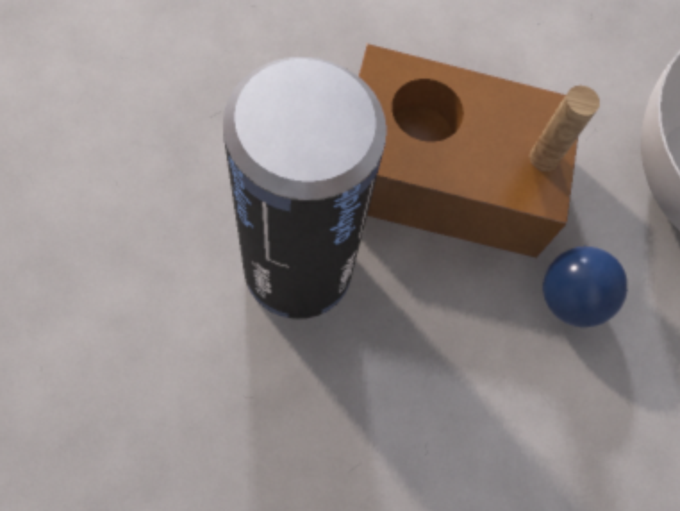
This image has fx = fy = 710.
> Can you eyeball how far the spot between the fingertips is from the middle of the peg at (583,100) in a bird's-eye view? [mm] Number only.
204
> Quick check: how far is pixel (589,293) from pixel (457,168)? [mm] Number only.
85
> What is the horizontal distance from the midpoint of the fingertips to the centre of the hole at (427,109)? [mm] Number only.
205
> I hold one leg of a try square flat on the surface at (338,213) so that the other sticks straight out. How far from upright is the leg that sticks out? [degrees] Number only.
90
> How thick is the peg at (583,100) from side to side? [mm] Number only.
15
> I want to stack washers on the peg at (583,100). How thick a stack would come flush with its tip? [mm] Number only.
47
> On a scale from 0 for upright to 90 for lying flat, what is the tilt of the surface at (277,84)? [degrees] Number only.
90
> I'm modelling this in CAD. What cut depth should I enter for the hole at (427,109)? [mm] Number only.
23
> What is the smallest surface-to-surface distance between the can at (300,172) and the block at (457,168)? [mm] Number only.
13
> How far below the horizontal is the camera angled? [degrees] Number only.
67
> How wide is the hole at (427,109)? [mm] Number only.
35
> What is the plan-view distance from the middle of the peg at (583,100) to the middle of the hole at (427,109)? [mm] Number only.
61
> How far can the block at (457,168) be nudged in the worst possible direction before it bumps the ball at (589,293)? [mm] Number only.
8
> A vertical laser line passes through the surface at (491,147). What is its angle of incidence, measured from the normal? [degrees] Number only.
0
